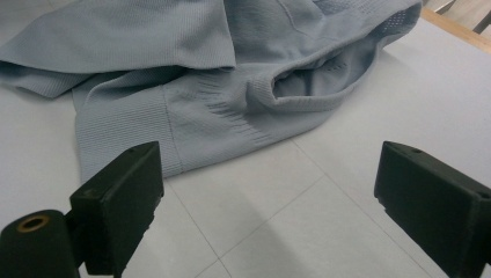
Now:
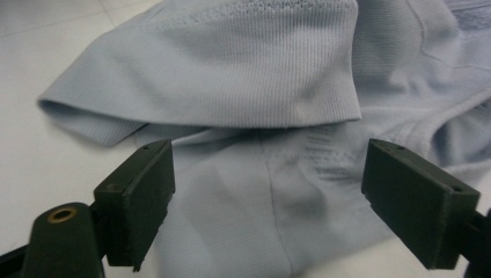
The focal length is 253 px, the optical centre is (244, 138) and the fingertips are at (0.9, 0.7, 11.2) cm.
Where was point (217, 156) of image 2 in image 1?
[131, 96]
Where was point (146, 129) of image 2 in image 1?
[81, 87]
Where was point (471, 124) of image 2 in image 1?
[330, 79]
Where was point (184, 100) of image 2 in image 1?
[104, 54]
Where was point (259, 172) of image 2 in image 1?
[158, 101]
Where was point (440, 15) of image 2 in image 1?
[299, 1]
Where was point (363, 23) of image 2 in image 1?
[237, 4]
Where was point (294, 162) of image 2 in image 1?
[188, 98]
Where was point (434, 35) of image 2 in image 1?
[299, 16]
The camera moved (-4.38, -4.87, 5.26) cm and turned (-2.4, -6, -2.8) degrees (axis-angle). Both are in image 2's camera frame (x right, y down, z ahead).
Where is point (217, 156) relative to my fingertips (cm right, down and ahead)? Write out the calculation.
Match in image 1: (131, 96)
Lens distortion: small
With the camera's turn undone = (131, 96) rotated by (2.4, 6, 2.8) degrees = (163, 82)
Disparity in y = 82 − 156 = -74 px
Pixels from centre = 82 − 138 = -56 px
Depth = (focal length × move down − pixels from centre × move ahead) / disparity = (253 × (-4.87) − (-56) × 5.26) / (-74) = (-1232.11 − (-294.56)) / (-74) = -937.55 / (-74) = 12.7 cm
Right of the camera = (x − centre x) × depth / focal length = (217 − 244) × 12.7 / 253 = -1.4 cm
Down from the camera = (y − centre y) × depth / focal length = (156 − 138) × 12.7 / 253 = 0.9 cm
From the fingertips = (right, down, depth) − fingertips = (-1.4, 0.9, 12.7) − (0.9, 0.7, 11.2) = (-2.3, 0.2, 1.5) cm
Between the fingers? maybe
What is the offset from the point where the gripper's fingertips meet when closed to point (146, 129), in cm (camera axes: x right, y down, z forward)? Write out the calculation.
Match in image 1: (81, 87)
Lens distortion: small
With the camera's turn undone = (81, 87) rotated by (2.4, 6, 2.8) degrees = (118, 72)
Disparity in y = 72 − 129 = -57 px
Pixels from centre = 72 − 138 = -66 px
Depth = (focal length × move down − pixels from centre × move ahead) / disparity = (253 × (-4.87) − (-66) × 5.26) / (-57) = (-1232.11 − (-347.16)) / (-57) = -884.95 / (-57) = 15.5 cm
Right of the camera = (x − centre x) × depth / focal length = (146 − 244) × 15.5 / 253 = -6.0 cm
Down from the camera = (y − centre y) × depth / focal length = (129 − 138) × 15.5 / 253 = -0.6 cm
From the fingertips = (right, down, depth) − fingertips = (-6.0, -0.6, 15.5) − (0.9, 0.7, 11.2) = (-6.9, -1.3, 4.3) cm
Between the fingers? no
